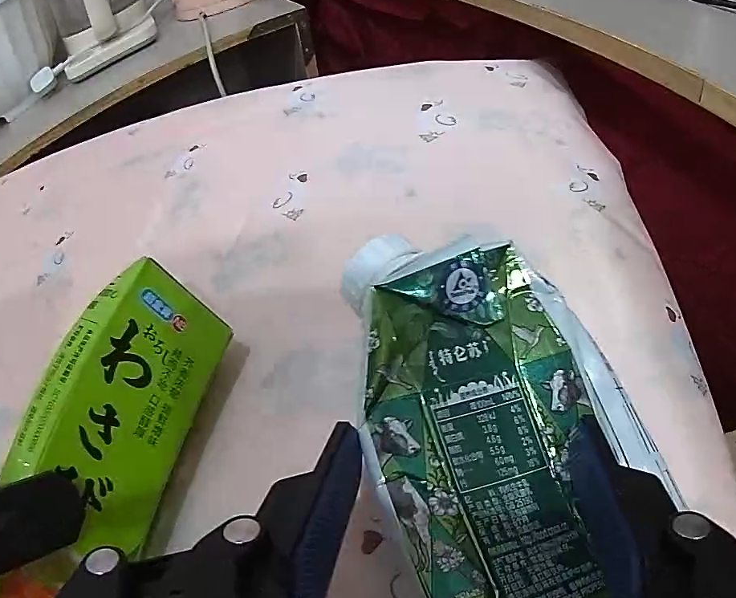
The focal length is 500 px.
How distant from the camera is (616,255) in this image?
162 mm

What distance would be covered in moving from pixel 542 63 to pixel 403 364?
27.0 cm

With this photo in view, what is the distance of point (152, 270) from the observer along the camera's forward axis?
0.143m

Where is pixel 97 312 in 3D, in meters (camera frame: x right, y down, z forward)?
(-0.080, 0.003, 0.130)

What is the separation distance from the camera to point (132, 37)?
529 mm

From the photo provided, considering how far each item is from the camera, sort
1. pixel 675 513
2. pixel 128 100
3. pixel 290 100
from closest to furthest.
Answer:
pixel 675 513 → pixel 290 100 → pixel 128 100

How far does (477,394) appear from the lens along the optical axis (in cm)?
12.2

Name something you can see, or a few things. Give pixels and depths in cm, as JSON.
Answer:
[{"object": "curved counter", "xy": [625, 13], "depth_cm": 25.4}, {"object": "crumpled dark-green milk carton", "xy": [505, 478], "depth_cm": 11.0}]

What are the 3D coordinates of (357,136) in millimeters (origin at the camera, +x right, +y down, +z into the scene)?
(-7, -80, 240)

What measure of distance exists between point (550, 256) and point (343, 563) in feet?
0.400

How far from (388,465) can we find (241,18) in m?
0.591

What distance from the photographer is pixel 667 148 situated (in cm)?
32.9

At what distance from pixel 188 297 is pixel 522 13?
275 millimetres

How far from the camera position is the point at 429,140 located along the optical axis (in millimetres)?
224

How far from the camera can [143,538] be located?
12.1cm

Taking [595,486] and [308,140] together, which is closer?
[595,486]

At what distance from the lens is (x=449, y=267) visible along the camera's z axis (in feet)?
0.429

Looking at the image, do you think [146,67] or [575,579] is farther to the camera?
[146,67]
